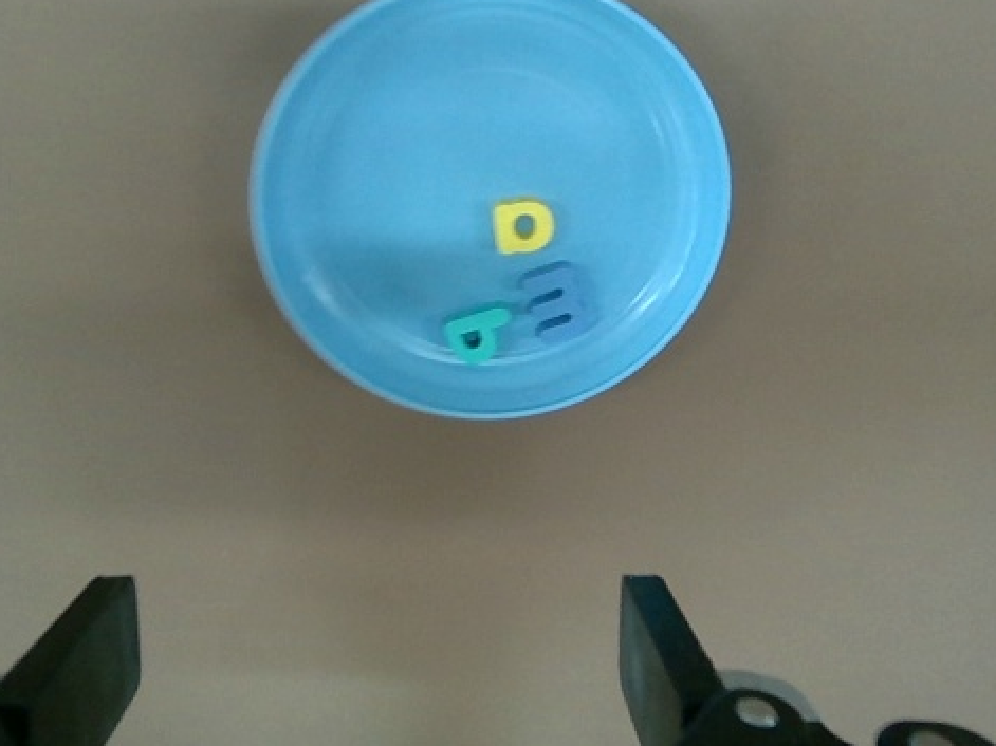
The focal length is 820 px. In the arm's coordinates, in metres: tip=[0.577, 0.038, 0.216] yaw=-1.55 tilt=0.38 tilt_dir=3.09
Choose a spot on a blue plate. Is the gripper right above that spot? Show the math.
Blue plate: at (385, 108)
Spot straight below the gripper: (420, 207)
Gap right in the picture ≈ -0.013 m
Gap up in the picture ≈ 0.043 m
Picture right, in the arm's axes = (cos(yaw), sin(yaw)) = (cos(-1.55), sin(-1.55)) = (0.021, -1.000)
Picture up, in the arm's axes = (-sin(yaw), cos(yaw)) = (1.000, 0.021)
Move = gap right × picture right + gap up × picture up = -0.013 × (0.021, -1.000) + 0.043 × (1.000, 0.021) = (0.043, 0.014) m
Target = tip + move = (0.577, 0.038) + (0.043, 0.014) = (0.620, 0.052) m
Length of the move = √(0.043² + 0.014²) = 0.045 m
Lined up (within 0.02 m)? 0.045 ≥ 0.02, so no
